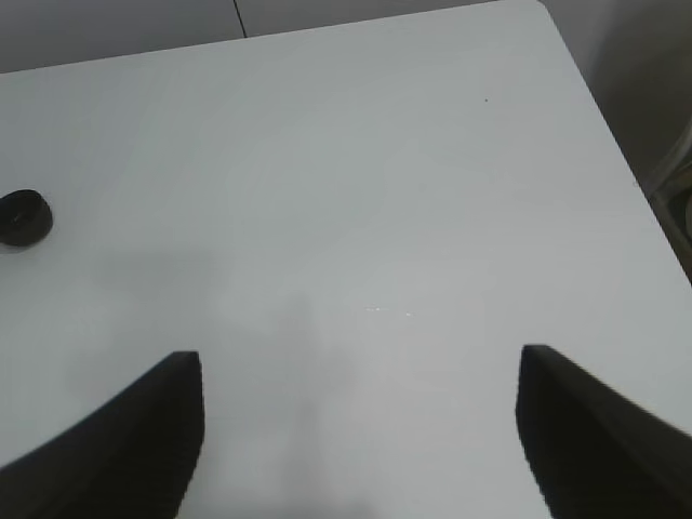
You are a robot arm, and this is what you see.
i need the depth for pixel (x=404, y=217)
about 17.1 in

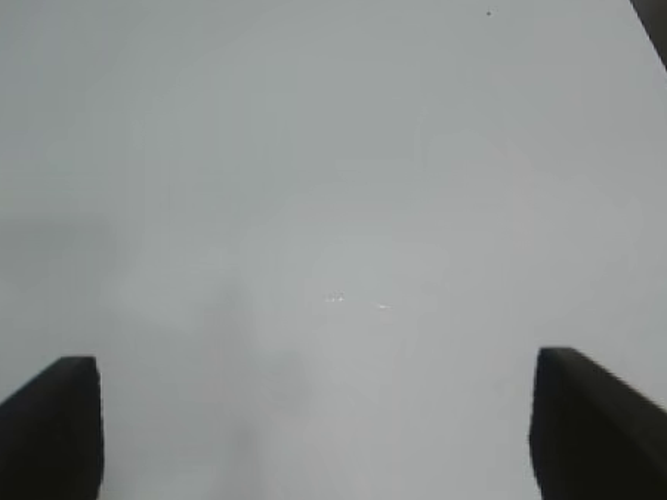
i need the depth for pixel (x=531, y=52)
about 19.0 in

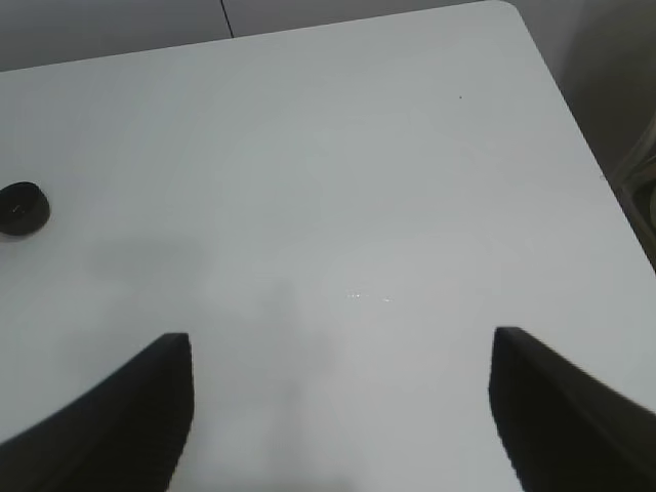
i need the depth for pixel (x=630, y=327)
about 14.2 in

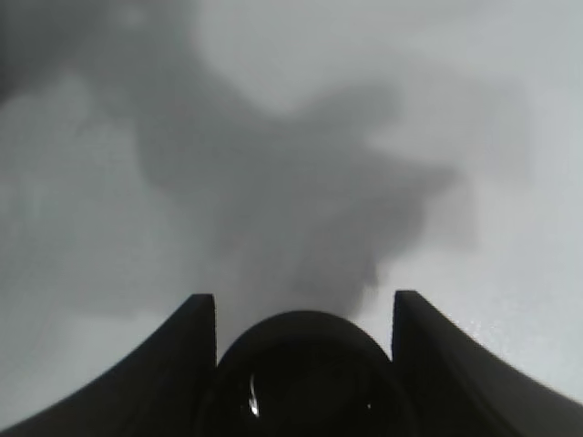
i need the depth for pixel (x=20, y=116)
about 6.2 in

